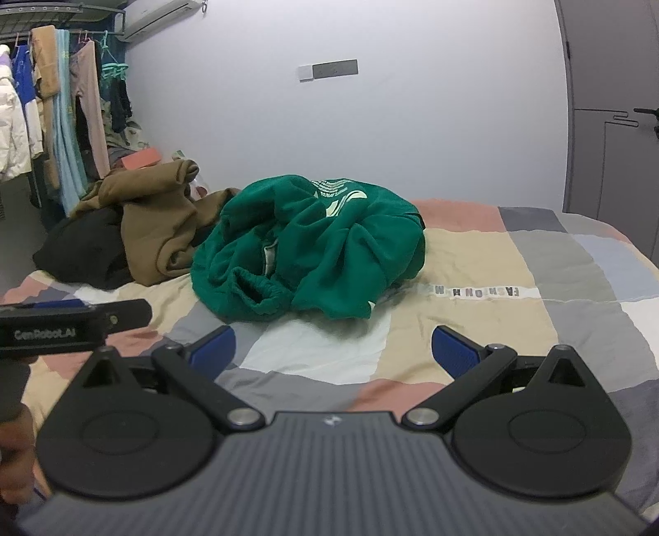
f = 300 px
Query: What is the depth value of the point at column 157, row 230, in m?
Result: 0.57
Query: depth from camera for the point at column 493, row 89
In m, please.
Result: 1.31
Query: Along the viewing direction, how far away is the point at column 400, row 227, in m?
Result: 0.41
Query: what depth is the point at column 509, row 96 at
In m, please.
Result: 1.30
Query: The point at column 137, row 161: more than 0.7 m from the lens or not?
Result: yes
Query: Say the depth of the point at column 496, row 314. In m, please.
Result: 0.37
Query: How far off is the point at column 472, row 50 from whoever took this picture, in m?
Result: 1.25
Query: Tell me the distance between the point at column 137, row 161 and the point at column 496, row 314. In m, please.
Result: 2.09
